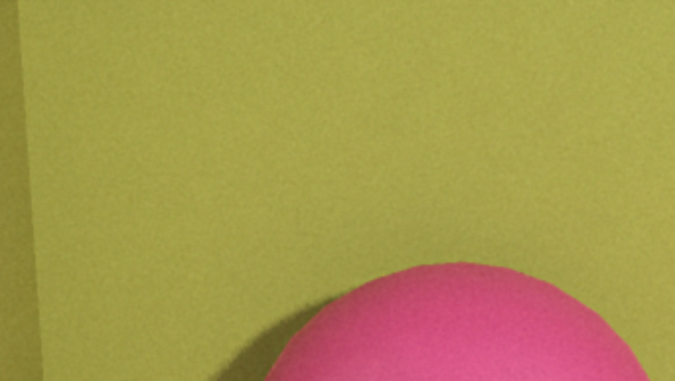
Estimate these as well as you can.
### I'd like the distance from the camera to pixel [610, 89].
20.7 cm

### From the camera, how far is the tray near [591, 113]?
20.8 cm

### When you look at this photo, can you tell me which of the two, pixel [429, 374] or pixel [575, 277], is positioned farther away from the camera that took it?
pixel [575, 277]

